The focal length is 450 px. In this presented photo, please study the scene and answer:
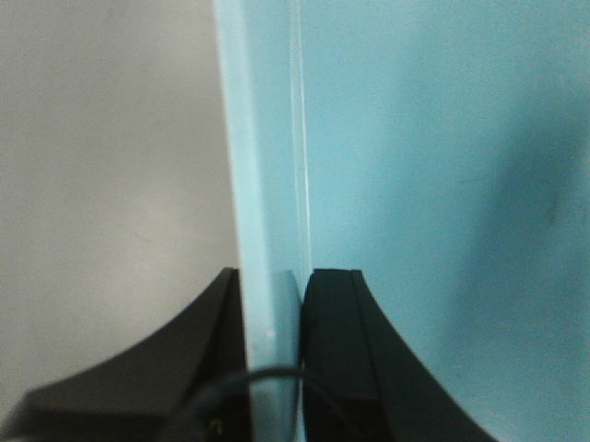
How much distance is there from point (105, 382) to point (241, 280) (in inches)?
1.47

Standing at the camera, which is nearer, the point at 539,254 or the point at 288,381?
the point at 288,381

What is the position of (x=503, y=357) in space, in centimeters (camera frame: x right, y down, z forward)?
(9.5, 6.9, 20.0)

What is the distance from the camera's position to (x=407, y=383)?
0.235ft

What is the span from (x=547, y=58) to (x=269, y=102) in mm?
125

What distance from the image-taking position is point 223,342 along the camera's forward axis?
8.4 centimetres

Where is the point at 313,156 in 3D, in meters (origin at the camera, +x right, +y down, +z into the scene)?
(0.015, -0.023, 0.229)

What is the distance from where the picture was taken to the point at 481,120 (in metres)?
0.204

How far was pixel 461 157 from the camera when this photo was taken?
208mm

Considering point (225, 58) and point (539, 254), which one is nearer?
point (225, 58)

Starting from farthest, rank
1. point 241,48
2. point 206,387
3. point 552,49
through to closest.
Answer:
point 552,49 > point 241,48 > point 206,387

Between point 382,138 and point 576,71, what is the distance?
3.22 inches

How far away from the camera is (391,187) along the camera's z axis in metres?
0.222

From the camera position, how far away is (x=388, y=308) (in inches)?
9.03

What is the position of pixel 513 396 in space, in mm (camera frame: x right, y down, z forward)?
(101, 87, 203)

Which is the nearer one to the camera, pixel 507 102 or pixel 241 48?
pixel 241 48

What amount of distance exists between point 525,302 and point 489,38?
0.372ft

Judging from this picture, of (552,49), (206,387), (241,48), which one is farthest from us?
(552,49)

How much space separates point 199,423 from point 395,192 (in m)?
0.173

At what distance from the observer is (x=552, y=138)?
0.200 meters

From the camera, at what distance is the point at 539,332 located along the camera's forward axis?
196mm

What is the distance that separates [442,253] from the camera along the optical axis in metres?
0.210

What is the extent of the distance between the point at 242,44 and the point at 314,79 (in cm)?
12.2
